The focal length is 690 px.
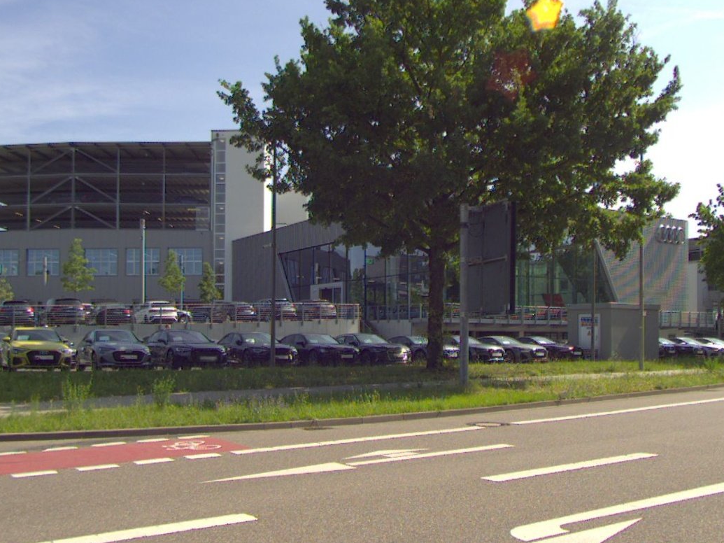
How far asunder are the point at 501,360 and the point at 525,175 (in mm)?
8463

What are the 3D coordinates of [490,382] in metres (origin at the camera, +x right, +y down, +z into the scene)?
(3.48, 2.93, 19.10)

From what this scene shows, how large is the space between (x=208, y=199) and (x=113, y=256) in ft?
42.0

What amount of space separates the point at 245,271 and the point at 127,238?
15.2 m

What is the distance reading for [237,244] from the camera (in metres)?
76.0

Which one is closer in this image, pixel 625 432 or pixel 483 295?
pixel 625 432

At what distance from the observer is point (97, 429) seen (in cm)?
1080

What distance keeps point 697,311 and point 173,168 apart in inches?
2320

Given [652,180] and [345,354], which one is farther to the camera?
[345,354]

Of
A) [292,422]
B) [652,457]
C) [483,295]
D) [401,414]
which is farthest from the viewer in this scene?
[483,295]

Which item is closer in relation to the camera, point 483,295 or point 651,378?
point 483,295

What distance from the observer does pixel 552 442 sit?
9585 millimetres

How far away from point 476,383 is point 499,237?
12.3ft

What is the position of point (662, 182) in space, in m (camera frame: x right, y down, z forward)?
(9.67, -2.71, 23.53)

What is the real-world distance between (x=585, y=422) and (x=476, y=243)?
706 cm

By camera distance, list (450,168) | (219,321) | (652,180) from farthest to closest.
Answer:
1. (219,321)
2. (652,180)
3. (450,168)

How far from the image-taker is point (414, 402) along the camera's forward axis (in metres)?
14.3

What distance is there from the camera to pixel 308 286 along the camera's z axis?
206ft

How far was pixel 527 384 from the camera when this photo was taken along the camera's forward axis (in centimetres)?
1859

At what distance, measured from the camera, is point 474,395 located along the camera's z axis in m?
15.5

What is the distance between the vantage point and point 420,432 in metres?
10.8

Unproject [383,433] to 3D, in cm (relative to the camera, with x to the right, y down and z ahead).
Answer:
(32, 240, 1052)

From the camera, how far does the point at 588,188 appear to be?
77.9 ft
